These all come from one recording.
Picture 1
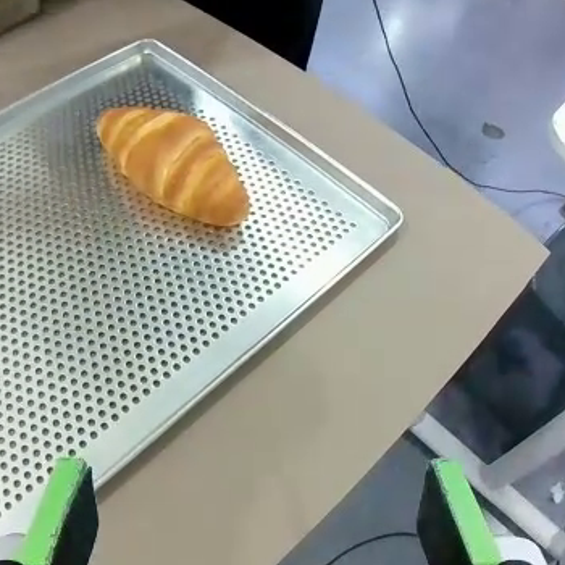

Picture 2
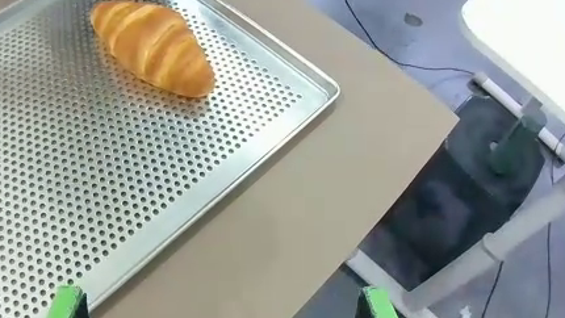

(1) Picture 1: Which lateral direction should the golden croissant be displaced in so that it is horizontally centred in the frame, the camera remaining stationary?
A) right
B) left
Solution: A)
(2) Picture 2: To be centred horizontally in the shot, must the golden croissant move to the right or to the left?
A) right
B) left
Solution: A)
